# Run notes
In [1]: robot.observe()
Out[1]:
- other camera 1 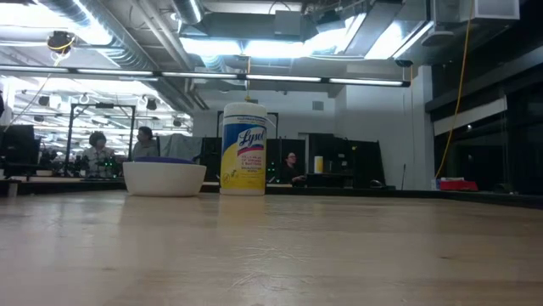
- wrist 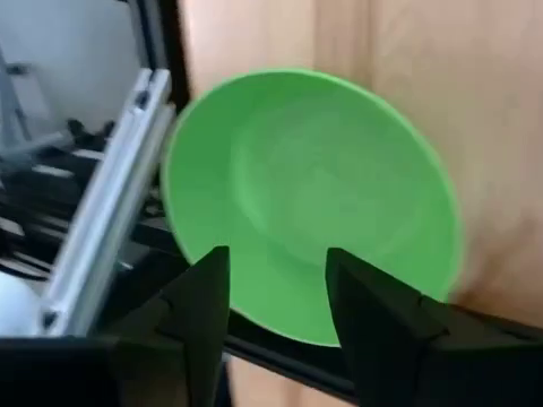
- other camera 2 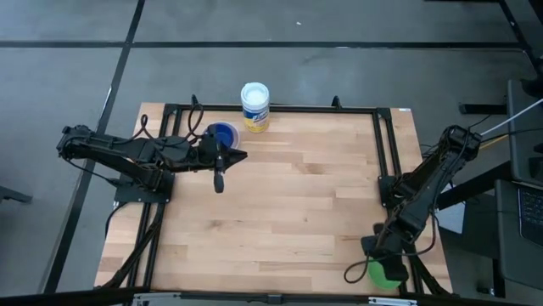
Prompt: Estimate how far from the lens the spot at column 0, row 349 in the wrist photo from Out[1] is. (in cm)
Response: Relative to the camera, the spot at column 0, row 349 in the wrist photo from Out[1] sits at a depth of 3.2 centimeters.

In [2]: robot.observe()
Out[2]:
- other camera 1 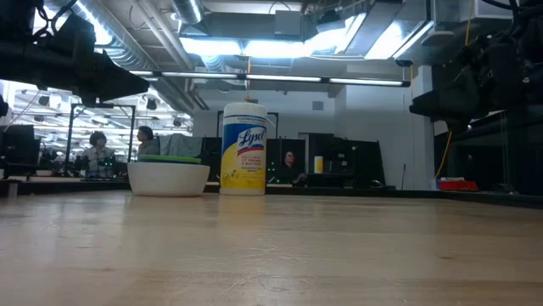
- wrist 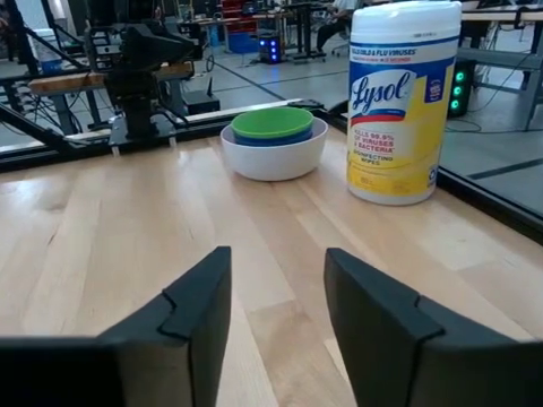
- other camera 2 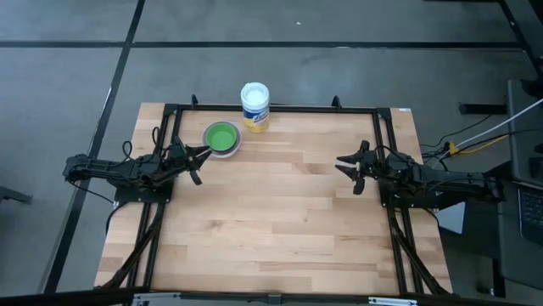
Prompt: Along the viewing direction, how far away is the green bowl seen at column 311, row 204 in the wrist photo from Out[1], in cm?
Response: The depth at the green bowl seen at column 311, row 204 in the wrist photo from Out[1] is 18.4 centimeters.

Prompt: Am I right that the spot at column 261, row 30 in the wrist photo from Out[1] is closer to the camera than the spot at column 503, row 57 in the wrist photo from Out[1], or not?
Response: Nope

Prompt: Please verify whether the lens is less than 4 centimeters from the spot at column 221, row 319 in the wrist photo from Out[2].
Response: Nope

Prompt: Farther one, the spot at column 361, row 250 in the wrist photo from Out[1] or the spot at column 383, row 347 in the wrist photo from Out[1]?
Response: Of the two, the spot at column 361, row 250 in the wrist photo from Out[1] and the spot at column 383, row 347 in the wrist photo from Out[1], the farther is the spot at column 361, row 250 in the wrist photo from Out[1].

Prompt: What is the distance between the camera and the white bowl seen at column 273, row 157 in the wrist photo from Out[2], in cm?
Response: In camera coordinates, the white bowl seen at column 273, row 157 in the wrist photo from Out[2] has a depth of 50.6 centimeters.

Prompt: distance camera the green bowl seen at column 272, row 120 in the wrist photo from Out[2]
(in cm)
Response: Judging by eye, the green bowl seen at column 272, row 120 in the wrist photo from Out[2] is 56.8 centimeters from the camera.

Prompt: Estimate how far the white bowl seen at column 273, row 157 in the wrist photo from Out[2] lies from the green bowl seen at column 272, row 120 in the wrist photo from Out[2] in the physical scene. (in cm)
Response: The white bowl seen at column 273, row 157 in the wrist photo from Out[2] lies at a distance from the green bowl seen at column 272, row 120 in the wrist photo from Out[2] of about 9.0 centimeters.

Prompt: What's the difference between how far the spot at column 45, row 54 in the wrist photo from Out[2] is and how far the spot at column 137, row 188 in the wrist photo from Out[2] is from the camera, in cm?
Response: The difference in camera distance, the spot at column 45, row 54 in the wrist photo from Out[2] minus the spot at column 137, row 188 in the wrist photo from Out[2], is 133.5 centimeters.

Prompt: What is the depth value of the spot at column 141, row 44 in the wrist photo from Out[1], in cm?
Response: The camera sees the spot at column 141, row 44 in the wrist photo from Out[1] at a depth of 18.0 centimeters.

